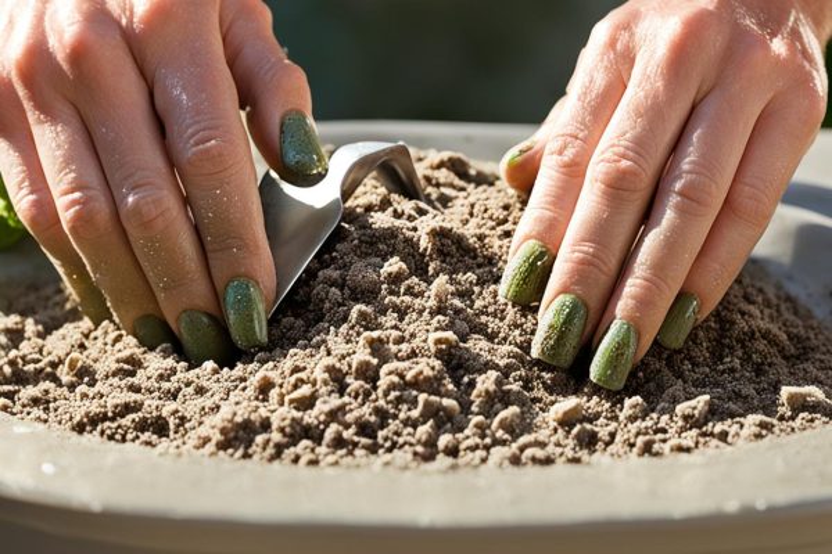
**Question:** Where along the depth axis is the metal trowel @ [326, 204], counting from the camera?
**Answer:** approx. 45.4 cm

